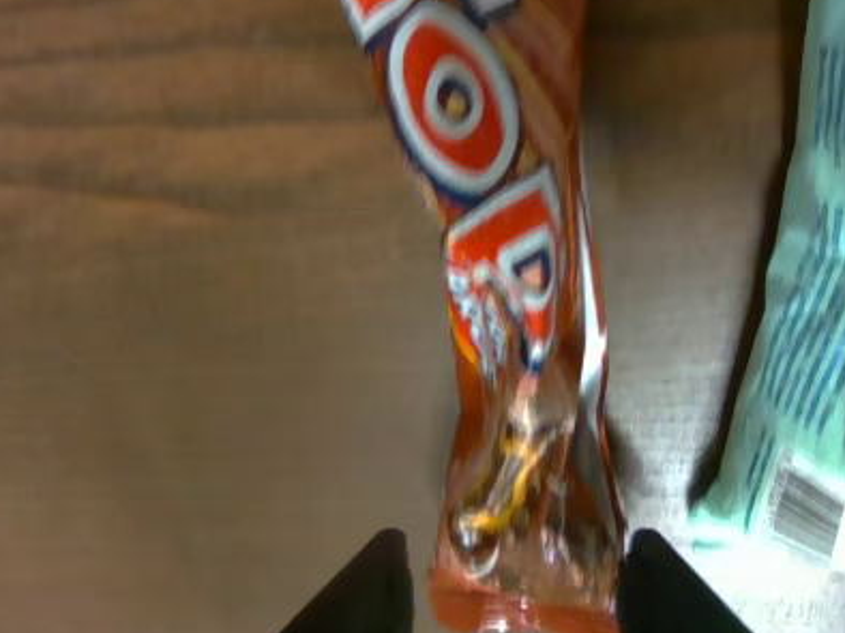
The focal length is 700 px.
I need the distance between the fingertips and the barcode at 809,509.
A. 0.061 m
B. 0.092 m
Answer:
A
